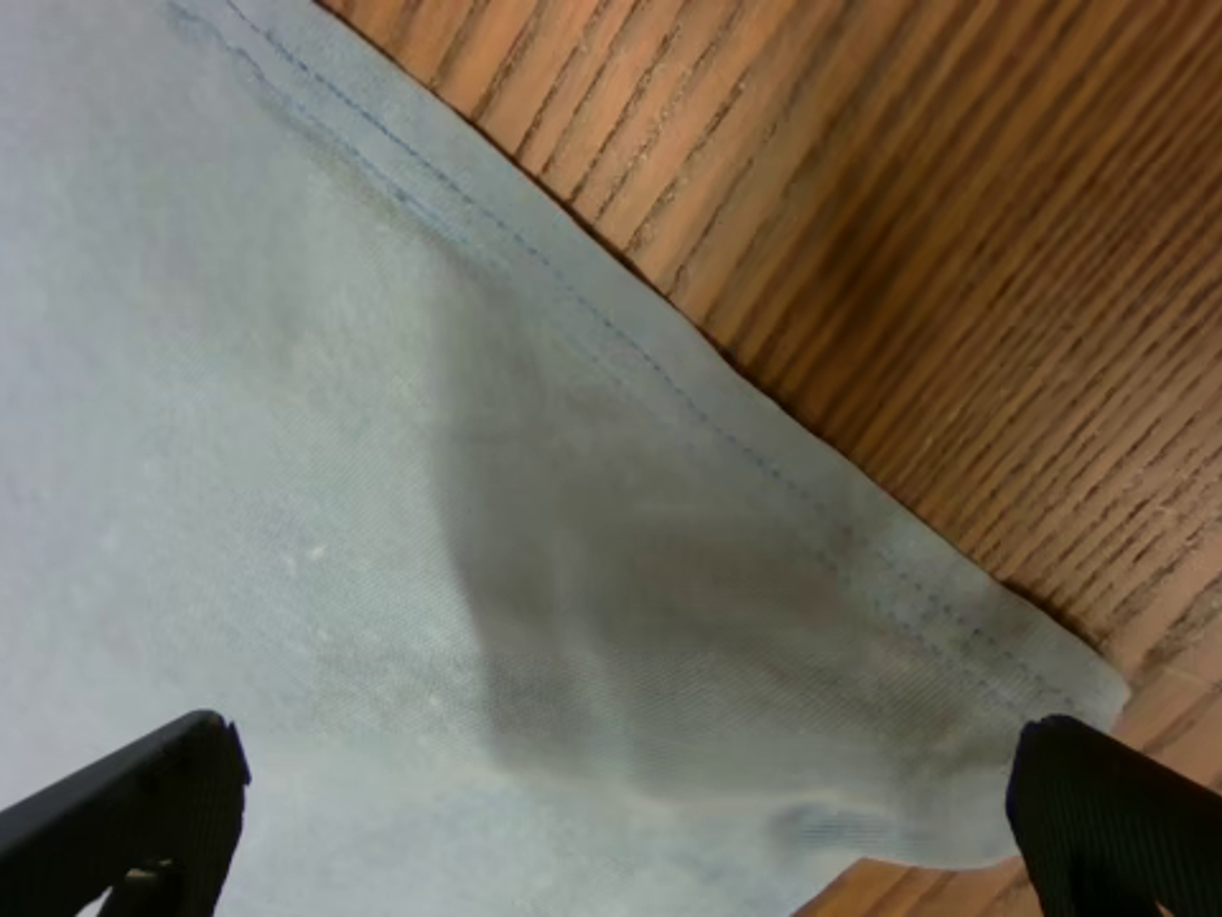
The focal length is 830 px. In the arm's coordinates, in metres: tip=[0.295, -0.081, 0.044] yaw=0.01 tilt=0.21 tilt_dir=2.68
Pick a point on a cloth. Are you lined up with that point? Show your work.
Cloth: pixel (296, 459)
Where the gripper would land: (684, 556)
Gap right in the image ~ -0.074 m
Gap up in the image ~ 0.012 m
Image right, in the arm's axes = (cos(yaw), sin(yaw)) = (cos(0.01), sin(0.01)) = (1.000, 0.010)
Image up, in the arm's axes = (-sin(yaw), cos(yaw)) = (-0.010, 1.000)
Move = gap right * image right + gap up * image up = -0.074 * (1.000, 0.010) + 0.012 * (-0.010, 1.000) = (-0.074, 0.011) m
Target = tip + move = (0.295, -0.081) + (-0.074, 0.011) = (0.221, -0.070) m
Distance to move = sqrt((-0.074)**2 + 0.011**2) = 0.075 m
Lined up (within 0.02 m)? 0.075 >= 0.02, so no
